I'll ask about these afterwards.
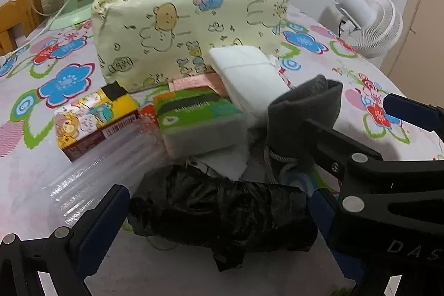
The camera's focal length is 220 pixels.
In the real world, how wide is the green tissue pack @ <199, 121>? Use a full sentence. In reality, the green tissue pack @ <199, 121> is 5.0 cm wide.
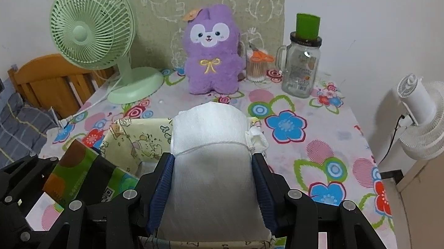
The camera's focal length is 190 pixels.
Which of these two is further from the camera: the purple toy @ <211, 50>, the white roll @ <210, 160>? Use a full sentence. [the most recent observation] From the camera's viewpoint, the farther of the purple toy @ <211, 50> and the white roll @ <210, 160> is the purple toy.
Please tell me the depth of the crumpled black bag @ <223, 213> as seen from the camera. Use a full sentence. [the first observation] The distance from the camera to the crumpled black bag @ <223, 213> comes out to 10.7 cm.
